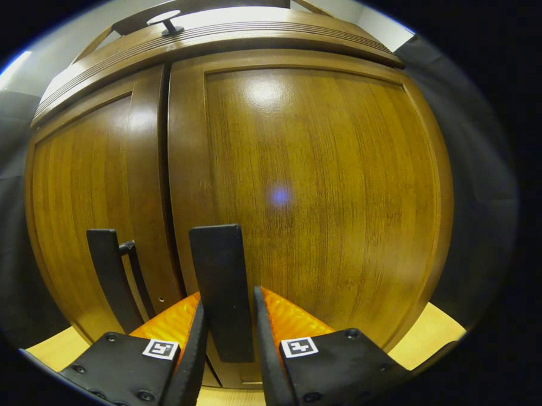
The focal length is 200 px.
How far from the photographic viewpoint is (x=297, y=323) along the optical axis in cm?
8.3

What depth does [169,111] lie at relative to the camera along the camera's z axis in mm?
120

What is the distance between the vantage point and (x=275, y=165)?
0.437ft

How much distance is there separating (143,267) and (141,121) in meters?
0.14

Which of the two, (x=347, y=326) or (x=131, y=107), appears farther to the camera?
(x=347, y=326)

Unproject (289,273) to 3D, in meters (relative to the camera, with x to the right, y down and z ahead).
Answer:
(0.016, 0.060, 0.139)

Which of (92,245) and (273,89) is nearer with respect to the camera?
(92,245)

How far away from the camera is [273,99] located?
129 millimetres

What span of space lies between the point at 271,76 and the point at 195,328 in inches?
8.05

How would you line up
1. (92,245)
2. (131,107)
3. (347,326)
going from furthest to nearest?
(347,326), (131,107), (92,245)

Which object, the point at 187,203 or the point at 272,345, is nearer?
the point at 272,345

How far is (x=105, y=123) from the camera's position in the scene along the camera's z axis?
11.9 cm

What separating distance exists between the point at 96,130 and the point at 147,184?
0.337 ft

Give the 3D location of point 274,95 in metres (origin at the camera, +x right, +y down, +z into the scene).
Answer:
(0.008, -0.095, 0.129)

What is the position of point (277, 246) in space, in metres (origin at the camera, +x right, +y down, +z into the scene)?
(0.006, 0.036, 0.137)

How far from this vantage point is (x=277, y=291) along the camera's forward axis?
0.14 meters

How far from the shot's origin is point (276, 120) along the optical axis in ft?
0.43

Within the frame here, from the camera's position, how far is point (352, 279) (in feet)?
0.47

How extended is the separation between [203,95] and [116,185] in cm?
11.3

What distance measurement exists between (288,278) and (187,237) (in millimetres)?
85

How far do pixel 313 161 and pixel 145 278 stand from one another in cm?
17.2

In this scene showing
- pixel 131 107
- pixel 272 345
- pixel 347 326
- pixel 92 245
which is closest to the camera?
pixel 272 345

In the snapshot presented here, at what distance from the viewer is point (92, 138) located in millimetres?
118
